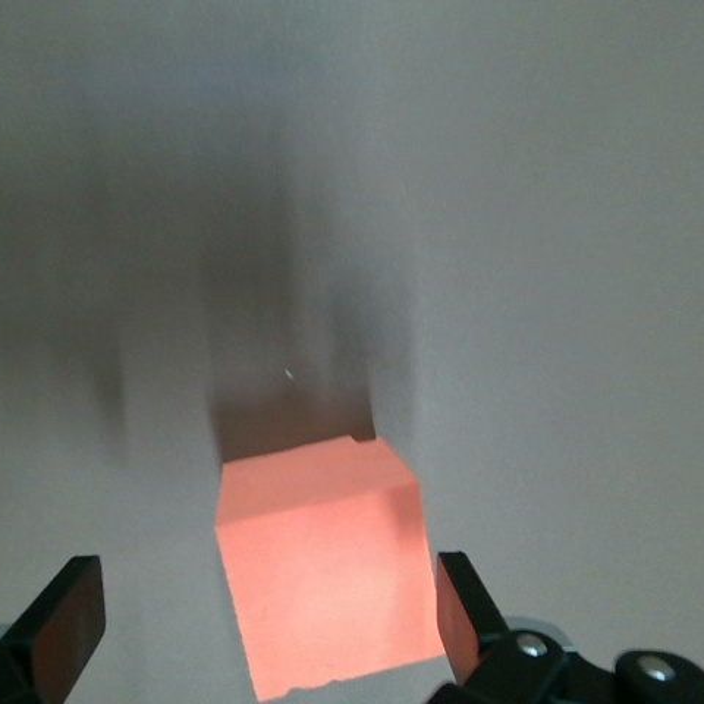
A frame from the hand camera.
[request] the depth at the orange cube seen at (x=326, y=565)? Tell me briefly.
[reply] Somewhere near 0.175 m.
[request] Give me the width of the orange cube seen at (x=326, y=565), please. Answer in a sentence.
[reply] My estimate is 0.063 m.
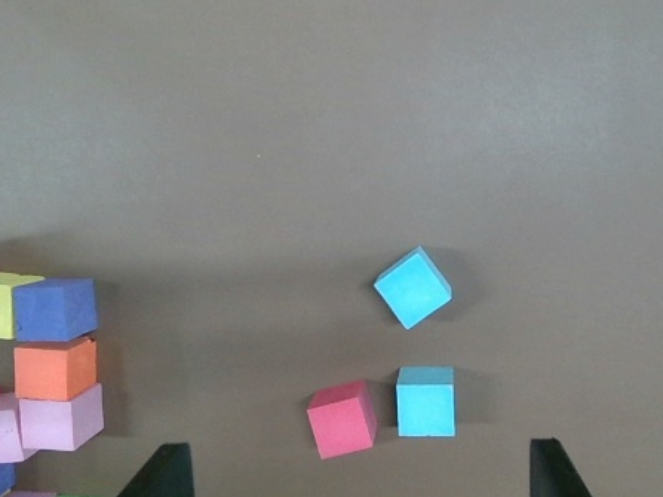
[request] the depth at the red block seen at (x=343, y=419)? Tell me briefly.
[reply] Somewhere near 0.626 m.
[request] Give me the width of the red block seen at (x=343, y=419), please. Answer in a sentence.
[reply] My estimate is 0.073 m.
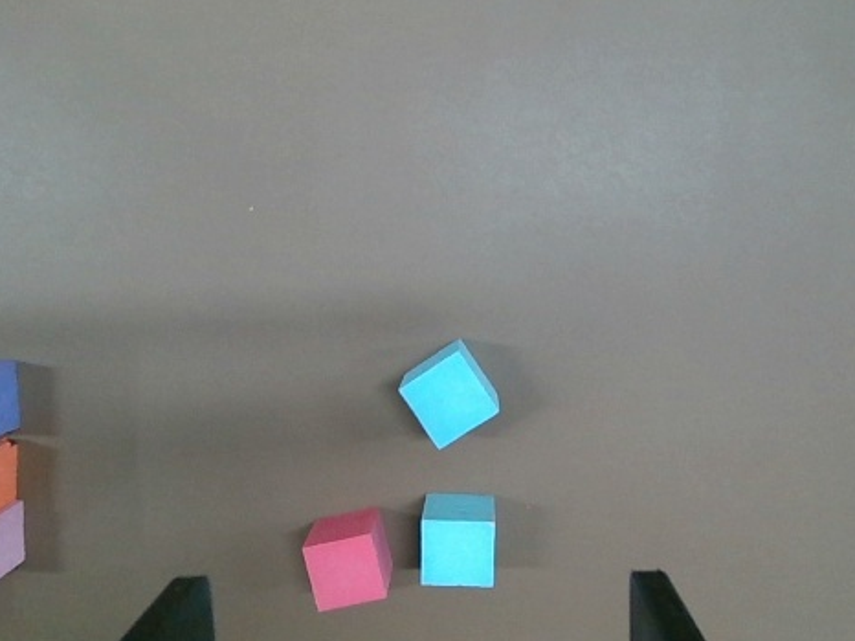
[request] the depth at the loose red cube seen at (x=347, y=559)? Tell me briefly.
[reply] Somewhere near 0.592 m.
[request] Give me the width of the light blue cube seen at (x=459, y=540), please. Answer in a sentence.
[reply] My estimate is 0.063 m.
